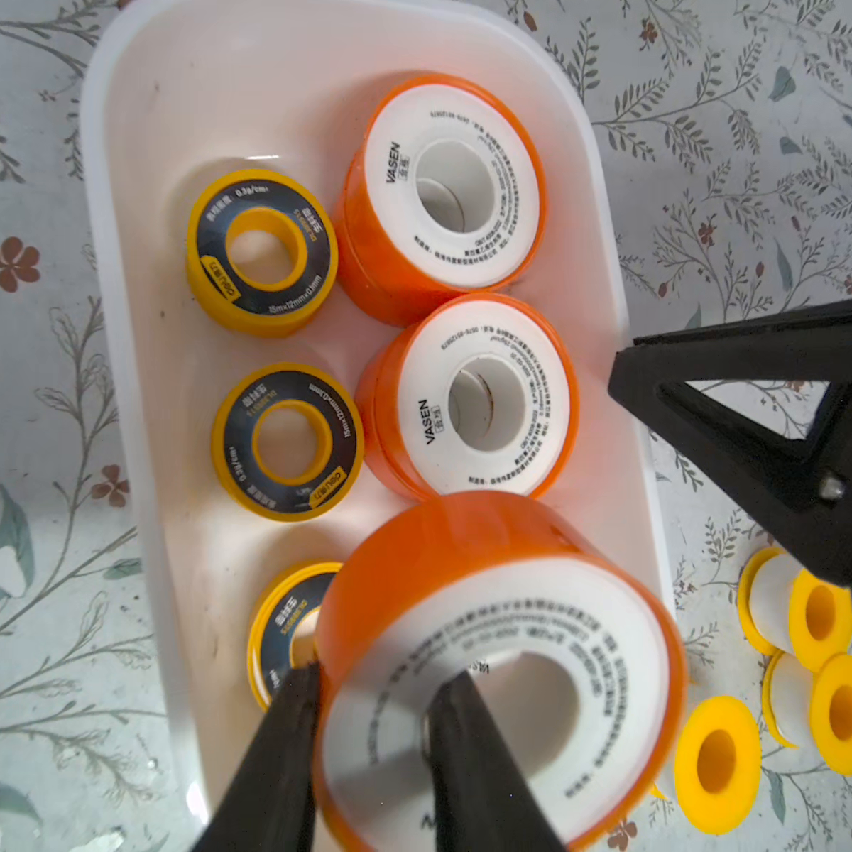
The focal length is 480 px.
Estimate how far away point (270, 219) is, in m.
0.180
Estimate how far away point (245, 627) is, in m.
0.175
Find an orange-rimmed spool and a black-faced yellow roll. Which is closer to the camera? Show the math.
Orange-rimmed spool: at (475, 578), depth: about 7.2 cm
Black-faced yellow roll: at (253, 199), depth: about 17.5 cm
Depths: 7.2 < 17.5
Closer to the camera: orange-rimmed spool
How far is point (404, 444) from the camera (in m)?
0.159
